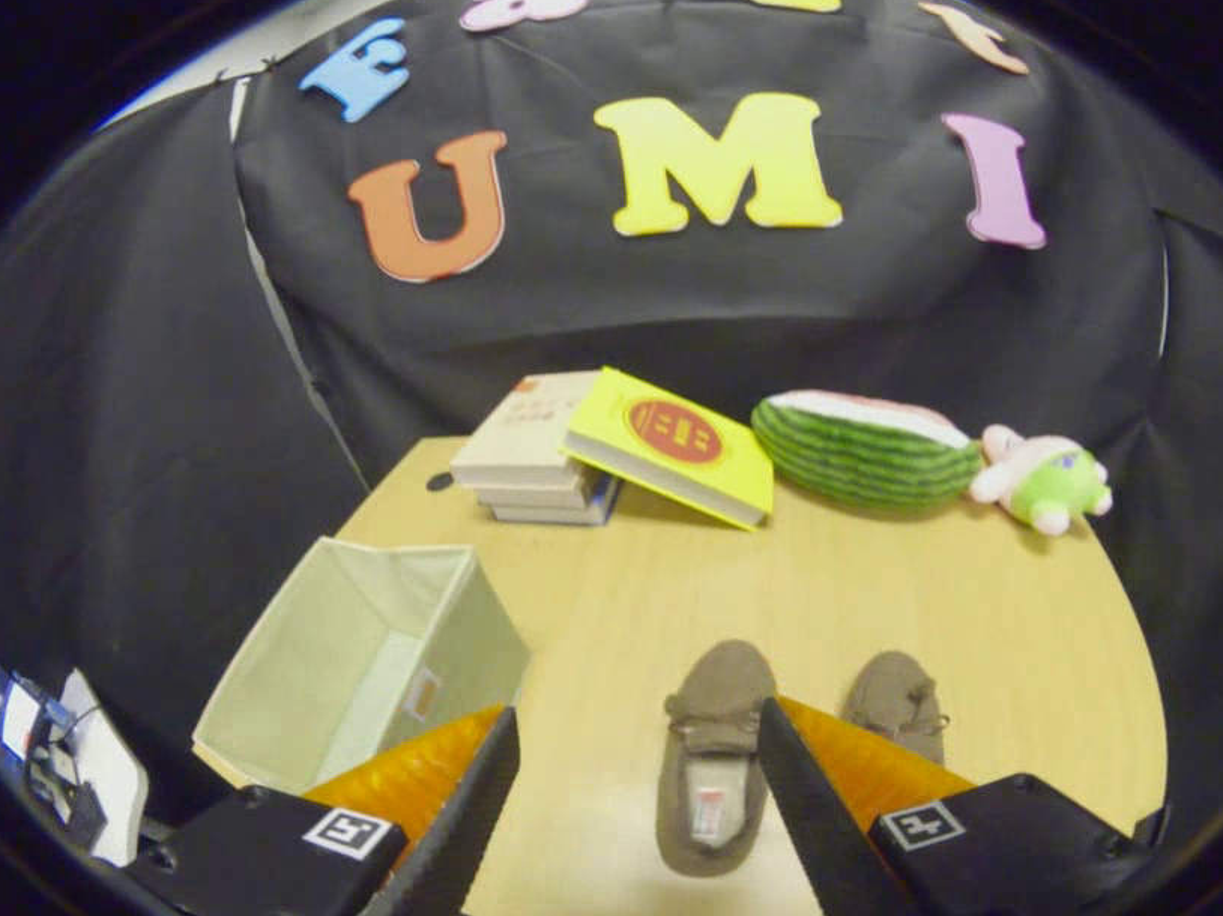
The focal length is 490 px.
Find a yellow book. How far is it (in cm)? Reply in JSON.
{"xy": [678, 445], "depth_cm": 60.3}
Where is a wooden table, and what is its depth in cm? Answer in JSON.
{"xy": [1008, 643], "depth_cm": 39.5}
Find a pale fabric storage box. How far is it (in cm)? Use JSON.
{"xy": [362, 665], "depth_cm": 48.9}
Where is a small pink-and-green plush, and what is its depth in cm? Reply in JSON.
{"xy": [1046, 485], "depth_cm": 45.4}
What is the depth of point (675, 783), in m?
0.312
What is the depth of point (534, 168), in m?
0.582
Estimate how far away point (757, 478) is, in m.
0.615
